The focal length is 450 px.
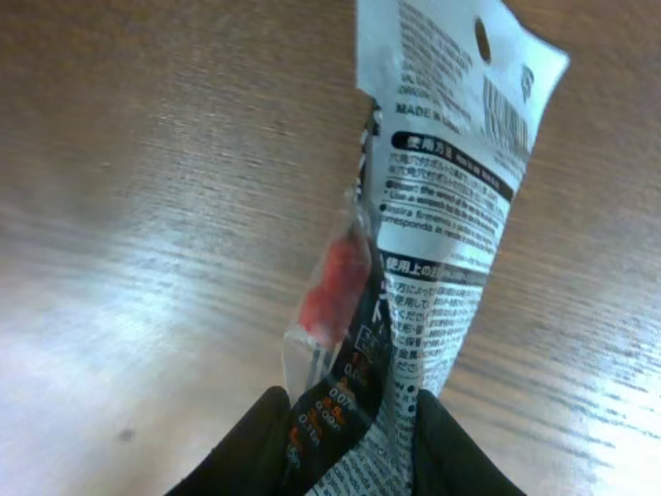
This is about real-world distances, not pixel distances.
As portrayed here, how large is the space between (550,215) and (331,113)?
79 mm

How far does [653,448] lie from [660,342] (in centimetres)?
4.5

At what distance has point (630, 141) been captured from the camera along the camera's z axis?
4.92 inches

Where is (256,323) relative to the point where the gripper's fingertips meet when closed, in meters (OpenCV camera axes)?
(-0.036, -0.002, 0.103)

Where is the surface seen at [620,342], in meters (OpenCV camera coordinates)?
(0.098, 0.032, 0.146)

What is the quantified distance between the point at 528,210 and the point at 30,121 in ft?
0.684

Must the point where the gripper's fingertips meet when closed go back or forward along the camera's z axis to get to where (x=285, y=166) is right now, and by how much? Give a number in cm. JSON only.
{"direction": "forward", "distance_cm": 7.1}

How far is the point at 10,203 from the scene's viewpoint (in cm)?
22.3

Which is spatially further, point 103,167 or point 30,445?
point 30,445

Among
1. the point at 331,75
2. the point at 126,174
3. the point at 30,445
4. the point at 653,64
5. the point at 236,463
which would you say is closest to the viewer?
the point at 236,463

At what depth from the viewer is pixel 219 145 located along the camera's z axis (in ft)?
0.564

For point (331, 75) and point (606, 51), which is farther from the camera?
point (331, 75)

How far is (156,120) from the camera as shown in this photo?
17.7 centimetres

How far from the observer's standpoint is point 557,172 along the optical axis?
13.5 cm

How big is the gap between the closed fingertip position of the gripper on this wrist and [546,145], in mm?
98

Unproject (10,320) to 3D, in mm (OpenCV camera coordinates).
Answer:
(-182, 41, 260)

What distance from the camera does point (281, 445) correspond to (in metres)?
0.077

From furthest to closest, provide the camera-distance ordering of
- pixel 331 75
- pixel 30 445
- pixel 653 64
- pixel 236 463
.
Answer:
pixel 30 445, pixel 331 75, pixel 653 64, pixel 236 463

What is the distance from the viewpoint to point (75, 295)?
0.233 metres

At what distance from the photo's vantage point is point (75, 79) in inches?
7.22

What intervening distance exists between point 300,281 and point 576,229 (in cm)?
10.2

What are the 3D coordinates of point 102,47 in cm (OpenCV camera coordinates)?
(-8.7, -7.7, 17.4)

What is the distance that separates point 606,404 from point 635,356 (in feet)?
0.073

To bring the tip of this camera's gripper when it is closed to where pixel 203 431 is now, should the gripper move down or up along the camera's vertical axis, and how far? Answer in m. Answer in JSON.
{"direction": "down", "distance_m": 0.063}

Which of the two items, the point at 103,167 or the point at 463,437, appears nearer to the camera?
the point at 463,437

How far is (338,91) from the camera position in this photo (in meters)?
0.149

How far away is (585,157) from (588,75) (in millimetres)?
23
